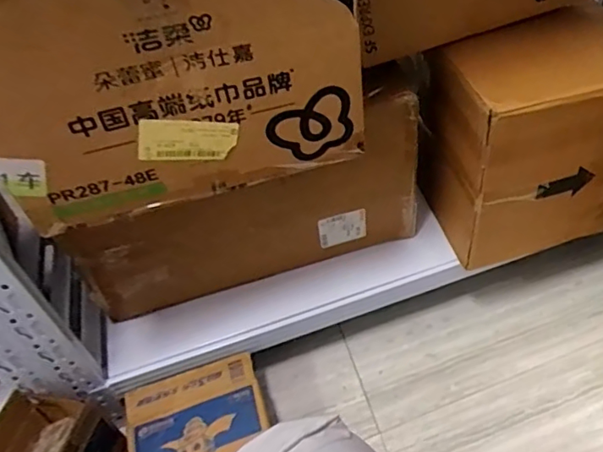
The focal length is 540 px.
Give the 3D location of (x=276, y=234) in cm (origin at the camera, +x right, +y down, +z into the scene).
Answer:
(-3.5, 1.2, 93.6)

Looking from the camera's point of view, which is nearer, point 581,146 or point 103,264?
point 581,146

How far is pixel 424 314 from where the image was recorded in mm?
1042

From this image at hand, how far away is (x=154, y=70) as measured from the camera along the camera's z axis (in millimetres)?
561

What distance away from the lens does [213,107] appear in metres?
0.60

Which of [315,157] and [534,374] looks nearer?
[315,157]

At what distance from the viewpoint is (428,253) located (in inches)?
38.17

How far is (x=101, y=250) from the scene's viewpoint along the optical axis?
2.828 feet

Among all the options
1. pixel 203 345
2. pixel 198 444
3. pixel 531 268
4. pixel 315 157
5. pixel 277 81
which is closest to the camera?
pixel 277 81

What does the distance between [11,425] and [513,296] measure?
2.776 ft

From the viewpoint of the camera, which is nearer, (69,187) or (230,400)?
(69,187)

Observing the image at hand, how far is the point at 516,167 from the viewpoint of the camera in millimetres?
749

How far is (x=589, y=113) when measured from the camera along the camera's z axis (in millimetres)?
690

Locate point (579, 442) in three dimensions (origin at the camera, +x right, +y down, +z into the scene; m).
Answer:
(0.456, 0.356, 0.848)

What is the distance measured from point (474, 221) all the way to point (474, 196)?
5.8cm

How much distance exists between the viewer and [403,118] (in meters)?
0.79

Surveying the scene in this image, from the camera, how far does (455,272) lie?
0.96 m

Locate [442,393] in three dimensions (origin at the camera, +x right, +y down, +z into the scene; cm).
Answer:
(25.0, 29.2, 94.4)

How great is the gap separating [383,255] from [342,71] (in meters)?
0.45

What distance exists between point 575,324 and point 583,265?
0.492ft

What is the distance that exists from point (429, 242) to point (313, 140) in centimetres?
41.5

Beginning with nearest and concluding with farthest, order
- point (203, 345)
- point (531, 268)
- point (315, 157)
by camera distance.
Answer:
1. point (315, 157)
2. point (203, 345)
3. point (531, 268)

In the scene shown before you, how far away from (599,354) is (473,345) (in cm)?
23.1
